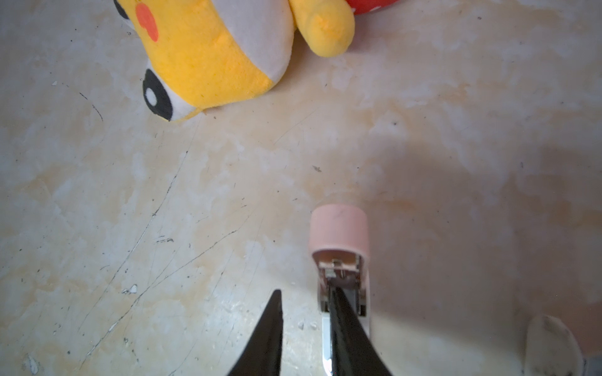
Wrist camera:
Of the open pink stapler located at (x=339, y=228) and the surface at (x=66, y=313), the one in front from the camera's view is the open pink stapler located at (x=339, y=228).
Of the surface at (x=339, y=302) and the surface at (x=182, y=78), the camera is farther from the surface at (x=182, y=78).
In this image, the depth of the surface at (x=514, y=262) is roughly 12 cm.
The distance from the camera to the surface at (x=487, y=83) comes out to 13 cm.
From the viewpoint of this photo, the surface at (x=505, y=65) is 13 cm away.
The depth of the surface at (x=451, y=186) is 13 cm.
